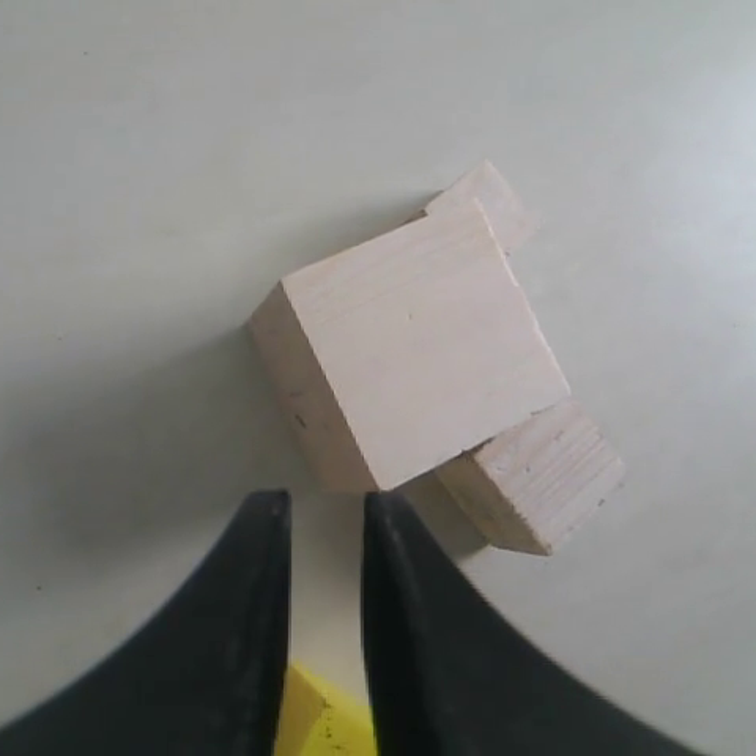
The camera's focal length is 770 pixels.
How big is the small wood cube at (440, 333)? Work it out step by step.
True size ~ 10.1 cm
Endpoints: (285, 407), (524, 294)
Size in pixels = sqrt((524 - 285)**2 + (407 - 294)**2) = 264 px
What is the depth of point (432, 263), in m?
0.266
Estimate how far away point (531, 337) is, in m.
0.270
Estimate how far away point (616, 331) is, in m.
0.375
